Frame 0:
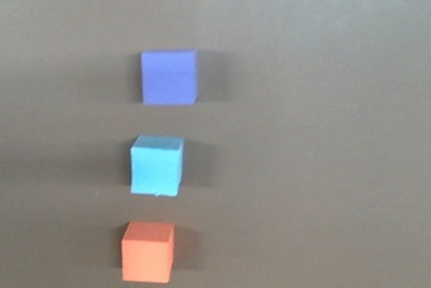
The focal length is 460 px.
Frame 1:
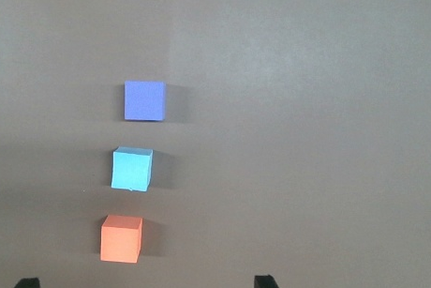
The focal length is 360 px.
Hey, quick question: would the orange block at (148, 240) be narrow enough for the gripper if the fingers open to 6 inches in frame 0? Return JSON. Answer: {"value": true}
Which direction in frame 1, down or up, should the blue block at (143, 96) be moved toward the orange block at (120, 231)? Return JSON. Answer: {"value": "down"}
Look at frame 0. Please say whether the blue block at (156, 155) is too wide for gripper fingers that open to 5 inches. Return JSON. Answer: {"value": false}
